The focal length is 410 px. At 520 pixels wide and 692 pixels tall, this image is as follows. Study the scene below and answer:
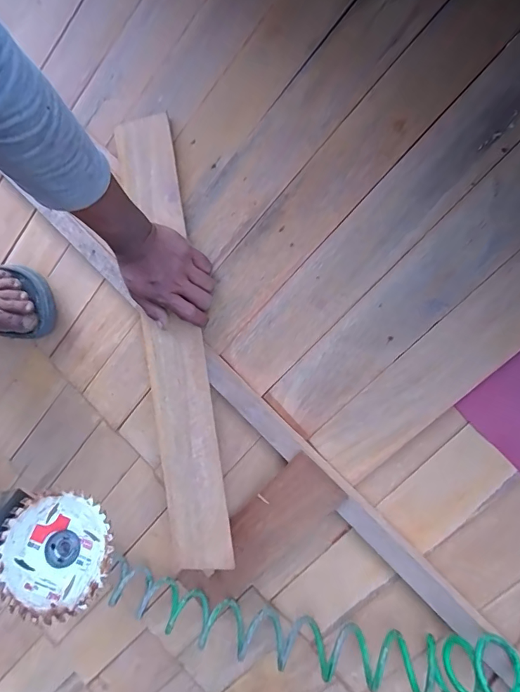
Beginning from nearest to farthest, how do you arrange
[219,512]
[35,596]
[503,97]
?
[35,596]
[503,97]
[219,512]

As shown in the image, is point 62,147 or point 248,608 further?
point 248,608

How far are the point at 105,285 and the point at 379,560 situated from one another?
1.716 ft

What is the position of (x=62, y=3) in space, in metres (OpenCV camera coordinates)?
(-0.300, -0.523, 0.622)

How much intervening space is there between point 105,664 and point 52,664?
11.4 centimetres

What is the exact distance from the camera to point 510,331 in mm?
445

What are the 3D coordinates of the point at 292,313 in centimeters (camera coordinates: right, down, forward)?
(4.1, -4.1, 51.1)

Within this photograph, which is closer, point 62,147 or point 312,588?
point 62,147

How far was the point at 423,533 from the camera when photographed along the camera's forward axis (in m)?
0.49

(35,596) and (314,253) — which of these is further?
(314,253)

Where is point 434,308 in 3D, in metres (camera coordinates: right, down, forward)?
(0.198, -0.043, 0.464)

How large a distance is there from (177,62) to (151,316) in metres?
0.33

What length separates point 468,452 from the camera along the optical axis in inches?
18.42

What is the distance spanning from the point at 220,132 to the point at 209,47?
0.11 metres

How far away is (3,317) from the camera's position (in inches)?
22.65

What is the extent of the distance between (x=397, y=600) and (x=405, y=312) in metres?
0.35

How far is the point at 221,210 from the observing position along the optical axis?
53.0 centimetres

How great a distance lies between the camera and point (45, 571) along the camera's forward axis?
1.087 feet

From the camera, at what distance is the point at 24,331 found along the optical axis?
1.943 feet

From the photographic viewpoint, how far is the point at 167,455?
542 millimetres

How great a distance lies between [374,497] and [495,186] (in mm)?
378

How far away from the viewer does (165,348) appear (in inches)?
21.09

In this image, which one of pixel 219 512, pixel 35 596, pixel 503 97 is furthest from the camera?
pixel 219 512
